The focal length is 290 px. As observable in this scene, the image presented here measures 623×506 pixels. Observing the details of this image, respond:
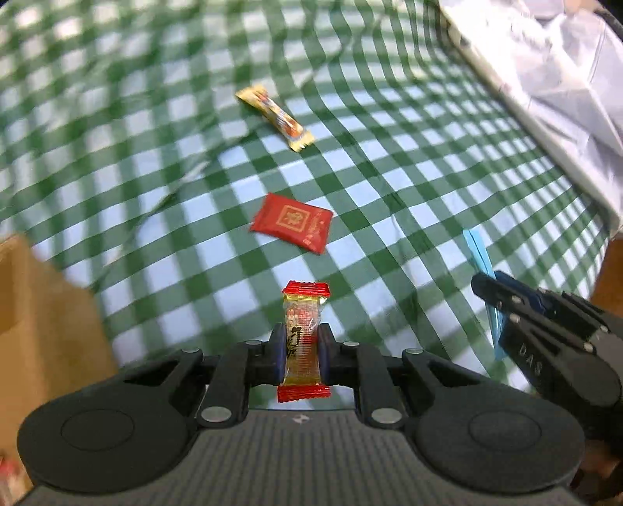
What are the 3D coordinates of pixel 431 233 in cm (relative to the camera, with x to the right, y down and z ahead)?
(14.6, -2.9, 30.6)

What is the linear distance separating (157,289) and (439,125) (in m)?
0.468

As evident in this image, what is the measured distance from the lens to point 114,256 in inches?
10.55

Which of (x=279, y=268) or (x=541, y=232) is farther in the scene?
(x=541, y=232)

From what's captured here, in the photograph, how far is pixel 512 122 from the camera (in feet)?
1.484

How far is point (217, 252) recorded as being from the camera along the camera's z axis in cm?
28.0

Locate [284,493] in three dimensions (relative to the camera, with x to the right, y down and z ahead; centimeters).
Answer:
(-0.3, 3.9, 3.6)

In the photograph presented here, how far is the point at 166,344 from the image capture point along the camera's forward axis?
236 mm

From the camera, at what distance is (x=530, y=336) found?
0.366 ft

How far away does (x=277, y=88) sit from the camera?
1.167 ft

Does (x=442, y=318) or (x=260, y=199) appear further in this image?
(x=260, y=199)

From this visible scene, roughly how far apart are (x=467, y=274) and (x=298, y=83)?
34.2 centimetres

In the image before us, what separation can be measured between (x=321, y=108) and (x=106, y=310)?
1.263 feet

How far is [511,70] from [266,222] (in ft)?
2.428

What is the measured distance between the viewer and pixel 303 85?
0.377 m

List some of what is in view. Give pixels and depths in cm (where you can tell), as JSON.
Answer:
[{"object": "red packet", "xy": [292, 222], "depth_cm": 29.5}, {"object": "yellow bar", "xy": [274, 117], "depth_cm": 33.5}, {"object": "red-ended candy", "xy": [305, 343], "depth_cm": 14.3}, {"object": "blue stick", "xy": [483, 272]}, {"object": "green checked cloth", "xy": [409, 164], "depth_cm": 35.3}, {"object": "cardboard box", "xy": [42, 327]}]

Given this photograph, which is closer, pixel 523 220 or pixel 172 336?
pixel 172 336

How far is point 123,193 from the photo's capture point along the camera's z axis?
0.974ft
